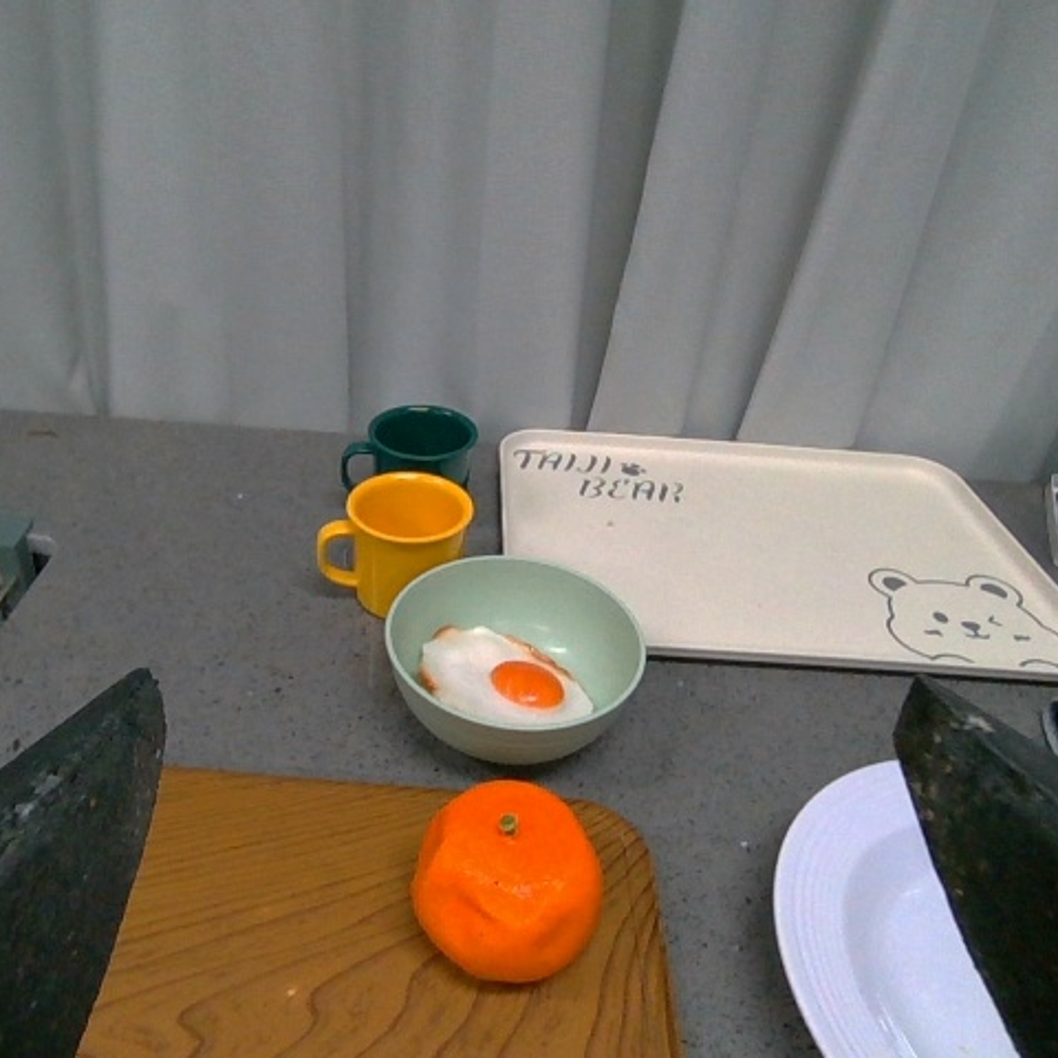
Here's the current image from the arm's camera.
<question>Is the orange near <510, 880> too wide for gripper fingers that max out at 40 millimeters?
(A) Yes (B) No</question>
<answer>A</answer>
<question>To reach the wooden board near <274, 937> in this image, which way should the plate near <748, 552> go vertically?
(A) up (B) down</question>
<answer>B</answer>
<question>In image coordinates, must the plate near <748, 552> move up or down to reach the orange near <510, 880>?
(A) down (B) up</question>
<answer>A</answer>
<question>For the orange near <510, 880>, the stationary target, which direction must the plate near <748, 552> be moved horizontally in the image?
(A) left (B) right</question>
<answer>A</answer>
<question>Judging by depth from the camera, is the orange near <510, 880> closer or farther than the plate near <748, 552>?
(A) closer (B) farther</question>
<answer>A</answer>
